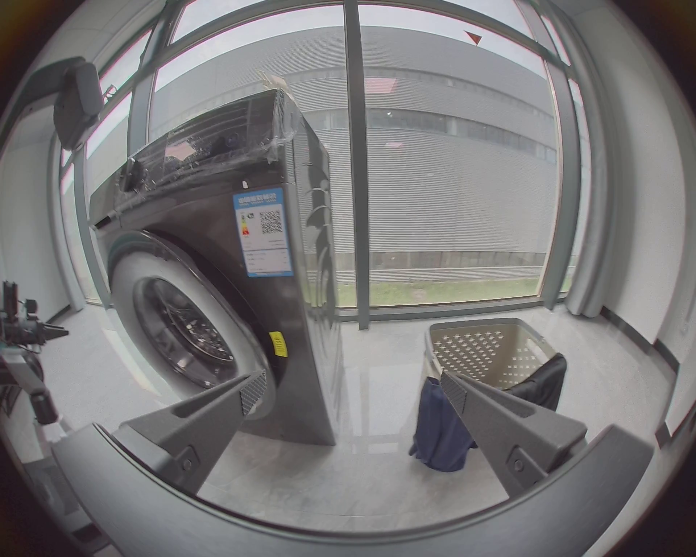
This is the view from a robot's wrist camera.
How far does the point at (286,444) lie from the point of view of this shot (inches)? No need to be exact. Digits only. -> 19
Does the gap between the lens and the label sticker at (262,231) exceed 4 inches? -> Yes.
what is distance between the point at (487,169) and the label sticker at (262,231)
(in inches) No need to be exact. Digits only. -> 48
